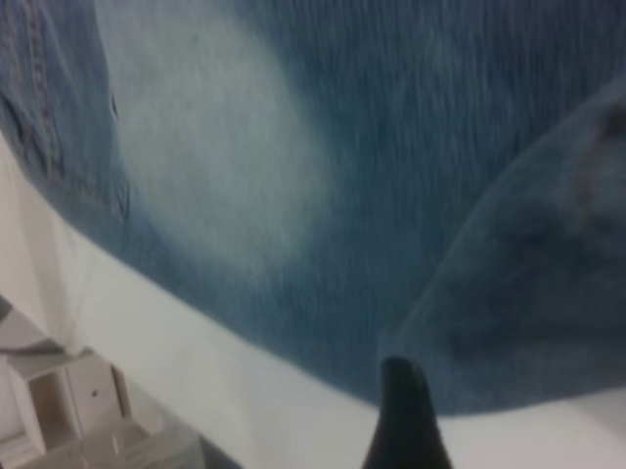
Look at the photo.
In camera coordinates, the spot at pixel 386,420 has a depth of 9.9 centimetres.
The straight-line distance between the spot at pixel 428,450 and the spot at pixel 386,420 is 1.1 centimetres.
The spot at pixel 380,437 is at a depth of 9.4 centimetres.
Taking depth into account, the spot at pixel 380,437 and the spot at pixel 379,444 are 0.2 centimetres apart.
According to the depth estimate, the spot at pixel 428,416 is 10.0 centimetres from the camera.
